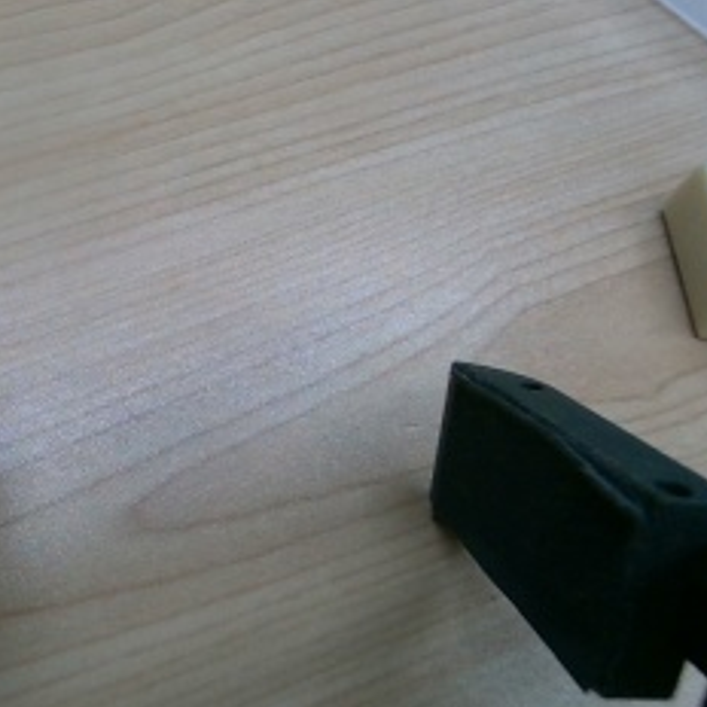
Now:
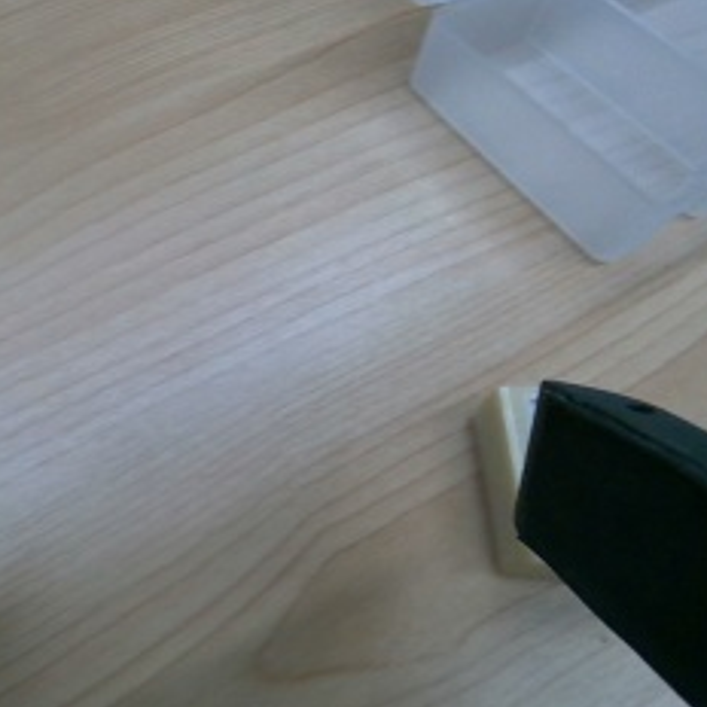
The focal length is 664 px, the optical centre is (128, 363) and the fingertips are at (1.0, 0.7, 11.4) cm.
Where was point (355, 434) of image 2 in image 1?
[545, 213]
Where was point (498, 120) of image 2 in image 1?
out of view
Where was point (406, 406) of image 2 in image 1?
[595, 197]
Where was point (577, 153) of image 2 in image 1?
out of view
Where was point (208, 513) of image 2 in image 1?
[401, 262]
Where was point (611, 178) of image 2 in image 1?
out of view
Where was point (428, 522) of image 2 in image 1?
[622, 290]
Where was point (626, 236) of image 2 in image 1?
out of view
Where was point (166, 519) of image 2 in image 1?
[357, 264]
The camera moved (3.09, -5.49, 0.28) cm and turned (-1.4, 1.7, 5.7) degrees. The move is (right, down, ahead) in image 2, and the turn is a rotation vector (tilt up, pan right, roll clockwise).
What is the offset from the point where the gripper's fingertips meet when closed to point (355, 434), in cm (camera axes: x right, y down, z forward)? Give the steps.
Match in image 1: (545, 213)
Lens distortion: small
Without the rotation = (545, 213) rotated by (1.4, -1.7, -5.7) degrees = (503, 159)
Disparity in y = 159 - 434 = -275 px
Pixels from centre = 159 - 363 = -204 px
Depth = (focal length * move down - pixels from centre * move ahead) / disparity = (664 * (-5.49) - (-204) * 0.28) / (-275) = (-3645.36 - (-57.12)) / (-275) = -3588.24 / (-275) = 13.0 cm
Right of the camera = (x - centre x) * depth / focal length = (355 - 128) * 13.0 / 664 = 4.4 cm
Down from the camera = (y - centre y) * depth / focal length = (434 - 363) * 13.0 / 664 = 1.4 cm
From the fingertips = (right, down, depth) - fingertips = (4.4, 1.4, 13.0) - (1.0, 0.7, 11.4) = (3.4, 0.7, 1.6) cm
Between the fingers? maybe
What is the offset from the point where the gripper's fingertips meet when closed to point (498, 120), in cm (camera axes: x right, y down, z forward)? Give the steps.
Match in image 1: out of view, so can't triangulate
Depth: about 15.3 cm
Right of the camera = (x - centre x) * depth / focal length = (498 - 128) * 15.3 / 664 = 8.5 cm
Down from the camera = (y - centre y) * depth / focal length = (120 - 363) * 15.3 / 664 = -5.6 cm
From the fingertips = (right, down, depth) - fingertips = (8.5, -5.6, 15.3) - (1.0, 0.7, 11.4) = (7.5, -6.3, 3.9) cm
Between the fingers? no
